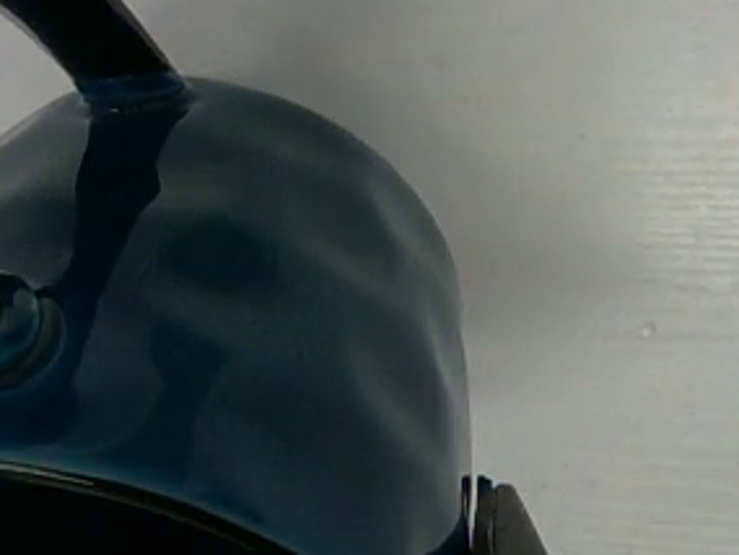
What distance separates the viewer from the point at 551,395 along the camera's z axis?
8.02 inches

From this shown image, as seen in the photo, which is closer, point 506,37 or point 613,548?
point 506,37

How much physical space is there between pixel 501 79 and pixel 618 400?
0.068 metres

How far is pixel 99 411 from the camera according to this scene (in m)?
0.094

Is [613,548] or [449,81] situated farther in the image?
[613,548]

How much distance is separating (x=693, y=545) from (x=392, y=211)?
10.9cm

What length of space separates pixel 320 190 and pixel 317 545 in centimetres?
6.0

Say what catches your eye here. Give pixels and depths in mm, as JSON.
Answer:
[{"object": "blue mug", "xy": [195, 343], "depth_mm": 104}]

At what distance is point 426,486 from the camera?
11.2 cm

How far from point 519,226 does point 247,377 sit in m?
0.100

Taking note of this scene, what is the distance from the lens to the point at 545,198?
189mm

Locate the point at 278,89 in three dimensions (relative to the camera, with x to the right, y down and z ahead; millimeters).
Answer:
(-16, -34, 192)

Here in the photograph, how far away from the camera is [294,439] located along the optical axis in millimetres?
100

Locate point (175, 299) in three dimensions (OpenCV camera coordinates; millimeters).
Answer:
(-20, 3, 109)

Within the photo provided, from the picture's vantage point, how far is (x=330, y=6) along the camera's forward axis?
0.605 ft

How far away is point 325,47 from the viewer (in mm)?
187

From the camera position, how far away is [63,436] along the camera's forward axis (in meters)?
0.091
